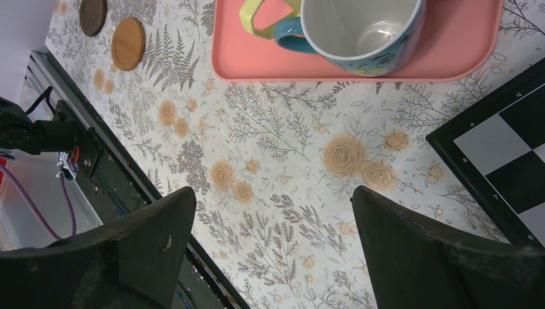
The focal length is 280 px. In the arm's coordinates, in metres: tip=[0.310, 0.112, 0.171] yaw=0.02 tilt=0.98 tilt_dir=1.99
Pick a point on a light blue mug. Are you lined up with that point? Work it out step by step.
Light blue mug: pixel (367, 33)
Going straight down, the gripper lands at: (355, 174)
Gap right in the picture ≈ 0.017 m
Gap up in the picture ≈ 0.142 m
Picture right, in the arm's axes = (cos(yaw), sin(yaw)) = (cos(0.02), sin(0.02)) = (1.000, 0.020)
Picture up, in the arm's axes = (-sin(yaw), cos(yaw)) = (-0.020, 1.000)
Move = gap right · picture right + gap up · picture up = 0.017 · (1.000, 0.020) + 0.142 · (-0.020, 1.000) = (0.014, 0.142) m
Target = tip + move = (0.310, 0.112) + (0.014, 0.142) = (0.324, 0.254) m
Length of the move = √(0.014² + 0.142²) = 0.143 m
Lined up (within 0.02 m)? 0.143 ≥ 0.02, so no
